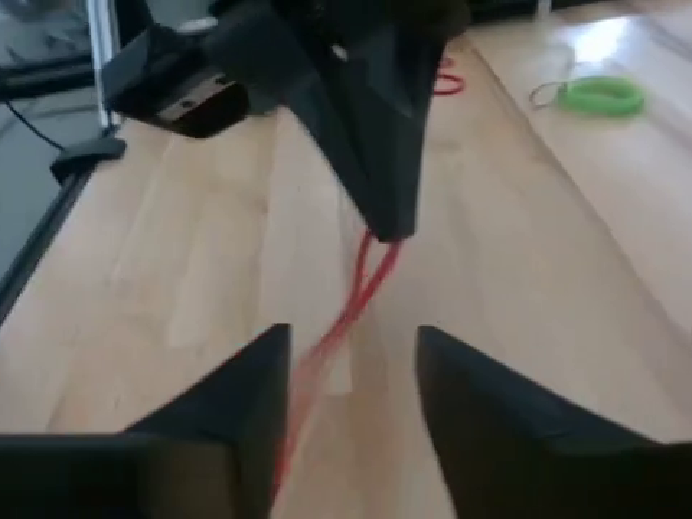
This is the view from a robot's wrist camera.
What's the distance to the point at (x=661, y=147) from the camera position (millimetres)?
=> Roughly 295 mm from the viewpoint.
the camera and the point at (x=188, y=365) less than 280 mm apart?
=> yes
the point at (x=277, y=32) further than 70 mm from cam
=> yes
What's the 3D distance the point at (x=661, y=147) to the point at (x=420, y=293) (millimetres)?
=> About 188 mm.
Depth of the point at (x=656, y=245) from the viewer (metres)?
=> Looks like 0.238 m.
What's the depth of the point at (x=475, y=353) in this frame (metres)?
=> 0.089 m, roughly.
